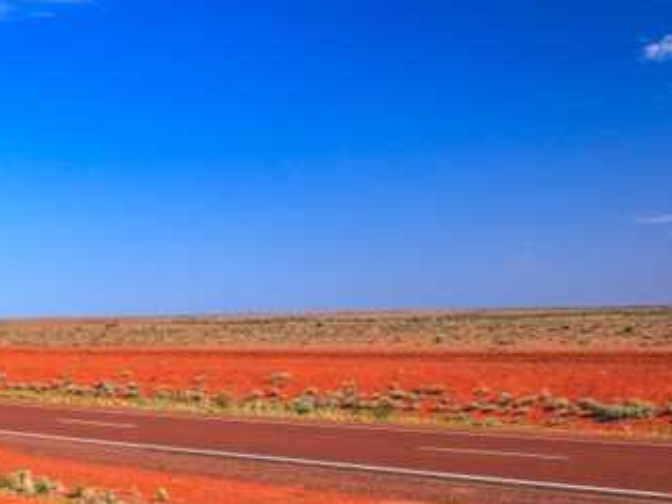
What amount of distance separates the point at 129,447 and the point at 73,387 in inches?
830

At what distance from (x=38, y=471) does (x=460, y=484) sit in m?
8.27

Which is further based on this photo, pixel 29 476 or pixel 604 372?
pixel 604 372

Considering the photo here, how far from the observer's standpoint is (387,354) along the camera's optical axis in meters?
55.4

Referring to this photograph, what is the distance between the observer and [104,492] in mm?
16930

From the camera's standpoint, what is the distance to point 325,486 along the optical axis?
18.9m

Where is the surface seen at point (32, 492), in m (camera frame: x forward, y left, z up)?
(16.69, 5.03, -4.00)

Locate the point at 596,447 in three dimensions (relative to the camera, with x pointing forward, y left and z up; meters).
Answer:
(25.04, -6.06, -4.64)

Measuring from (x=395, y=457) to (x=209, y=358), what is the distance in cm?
3317

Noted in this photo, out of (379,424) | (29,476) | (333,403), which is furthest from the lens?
(333,403)

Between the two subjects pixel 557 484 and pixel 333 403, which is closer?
pixel 557 484

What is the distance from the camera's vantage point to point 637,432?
28.6 m

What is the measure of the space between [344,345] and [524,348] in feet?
42.5

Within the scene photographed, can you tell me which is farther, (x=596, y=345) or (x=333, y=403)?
(x=596, y=345)

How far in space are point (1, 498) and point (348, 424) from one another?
16.1 m

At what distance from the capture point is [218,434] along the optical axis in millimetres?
27086

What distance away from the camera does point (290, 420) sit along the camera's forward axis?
1235 inches

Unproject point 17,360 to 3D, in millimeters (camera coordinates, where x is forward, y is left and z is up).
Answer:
(57740, 18184, -6239)

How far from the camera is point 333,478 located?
19797 millimetres

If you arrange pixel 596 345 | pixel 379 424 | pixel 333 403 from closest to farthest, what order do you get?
pixel 379 424 < pixel 333 403 < pixel 596 345

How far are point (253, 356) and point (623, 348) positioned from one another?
19.6 m

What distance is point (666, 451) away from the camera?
24.4 meters

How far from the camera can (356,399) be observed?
37.0 metres
